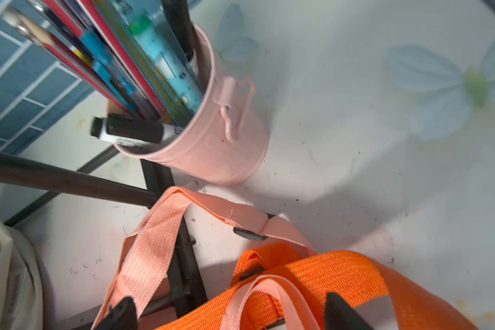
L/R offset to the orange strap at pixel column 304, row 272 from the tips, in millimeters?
right: 54 millimeters

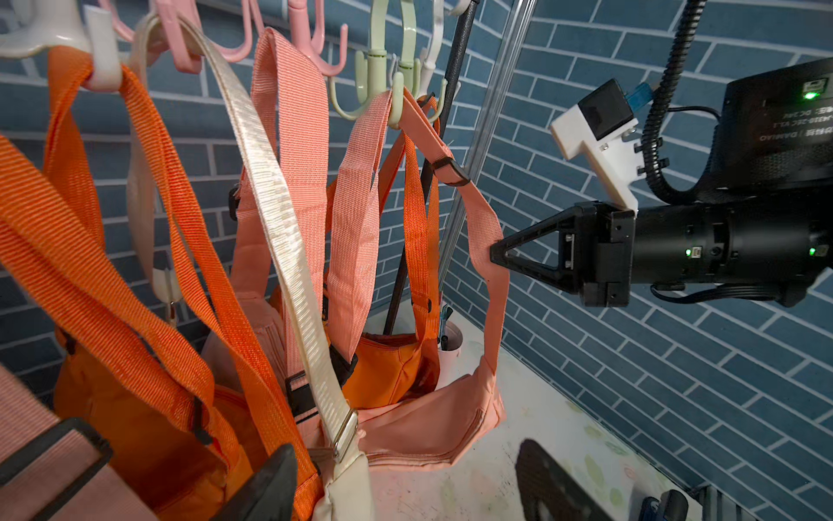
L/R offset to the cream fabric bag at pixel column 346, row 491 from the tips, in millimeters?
left: 49 millimeters

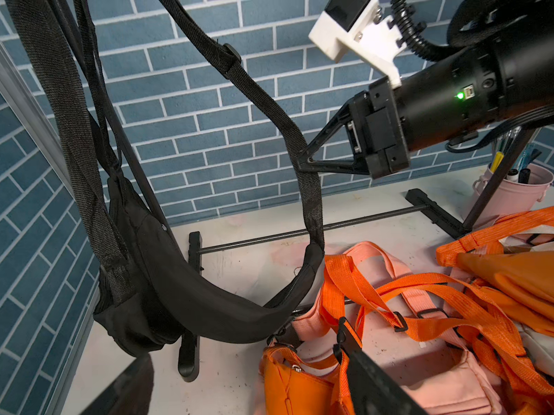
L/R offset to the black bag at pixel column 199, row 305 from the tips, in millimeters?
left: 51 millimeters

